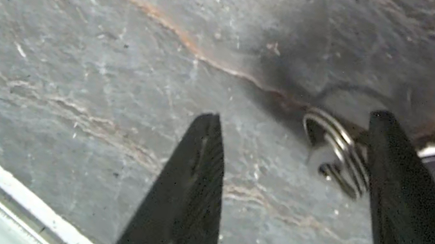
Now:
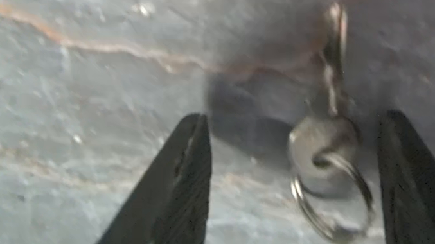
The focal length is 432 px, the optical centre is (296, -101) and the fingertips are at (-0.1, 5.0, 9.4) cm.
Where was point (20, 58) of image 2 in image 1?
[155, 56]
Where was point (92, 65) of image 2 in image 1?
[215, 82]
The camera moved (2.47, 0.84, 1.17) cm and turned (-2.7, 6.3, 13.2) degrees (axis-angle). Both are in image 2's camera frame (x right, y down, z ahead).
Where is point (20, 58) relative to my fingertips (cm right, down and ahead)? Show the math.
Same point in image 1: (155, 56)
Lens distortion: small
Without the rotation = (155, 56) rotated by (2.7, -6.3, -13.2) degrees = (143, 73)
Shift in x = 143 − 20 = 123 px
Pixels from centre = 143 − 296 = -153 px
Depth = (focal length × move right − pixels from centre × move ahead) / shift = (432 × 2.47 − (-153) × 1.17) / 123 = (1067.04 − (-179.01)) / 123 = 1246.05 / 123 = 10.1 cm
Right of the camera ≈ -6.4 cm
Down from the camera ≈ 3.5 cm
Offset = (right, down, depth) − fingertips = (-6.4, 3.5, 10.1) − (-0.1, 5.0, 9.4) = (-6.3, -1.5, 0.7) cm
Between the fingers? no
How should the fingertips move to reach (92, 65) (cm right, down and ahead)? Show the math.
Same point in image 1: (215, 82)
Lens distortion: small
Without the rotation = (215, 82) rotated by (2.7, -6.3, -13.2) degrees = (209, 81)
Shift in x = 209 − 92 = 117 px
Pixels from centre = 209 − 296 = -87 px
Depth = (focal length × move right − pixels from centre × move ahead) / shift = (432 × 2.47 − (-87) × 1.17) / 117 = (1067.04 − (-101.79)) / 117 = 1168.83 / 117 = 10.0 cm
Right of the camera ≈ -4.7 cm
Down from the camera ≈ 3.6 cm
Offset = (right, down, depth) − fingertips = (-4.7, 3.6, 10.0) − (-0.1, 5.0, 9.4) = (-4.6, -1.4, 0.6) cm
Between the fingers? maybe
